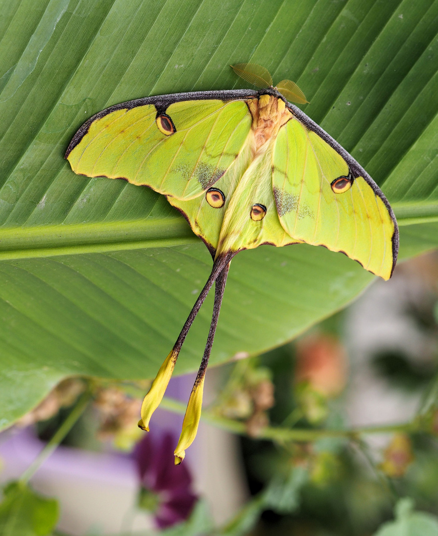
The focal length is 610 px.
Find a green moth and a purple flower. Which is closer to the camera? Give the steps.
Green moth: at (240, 186), depth: about 20.6 cm
Purple flower: at (163, 481), depth: about 29.5 cm
Comparison: 20.6 < 29.5
Closer to the camera: green moth
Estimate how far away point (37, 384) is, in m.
0.23
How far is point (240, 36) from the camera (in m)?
0.20
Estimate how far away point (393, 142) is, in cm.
21.8
